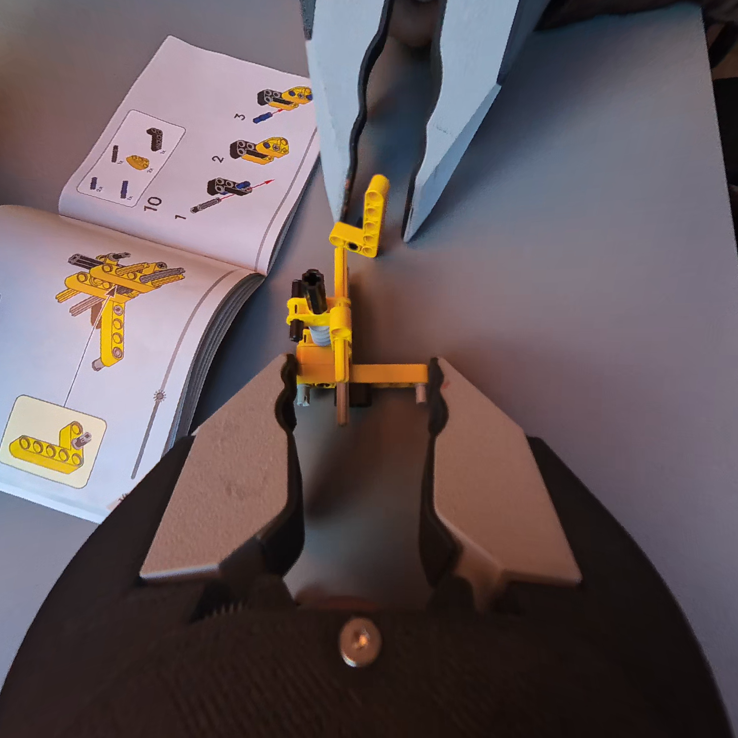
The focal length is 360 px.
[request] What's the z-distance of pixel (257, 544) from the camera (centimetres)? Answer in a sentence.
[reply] Pixel (257, 544) sits 6.4 cm from the camera.
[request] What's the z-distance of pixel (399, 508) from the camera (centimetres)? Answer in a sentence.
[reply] Pixel (399, 508) sits 14.0 cm from the camera.
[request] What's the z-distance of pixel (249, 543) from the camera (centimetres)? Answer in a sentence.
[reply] Pixel (249, 543) sits 6.4 cm from the camera.
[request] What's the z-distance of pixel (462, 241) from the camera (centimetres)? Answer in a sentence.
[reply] Pixel (462, 241) sits 18.1 cm from the camera.
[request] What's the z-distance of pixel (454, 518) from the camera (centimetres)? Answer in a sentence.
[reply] Pixel (454, 518) sits 6.9 cm from the camera.
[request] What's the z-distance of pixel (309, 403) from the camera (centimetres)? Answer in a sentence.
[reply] Pixel (309, 403) sits 15.1 cm from the camera.
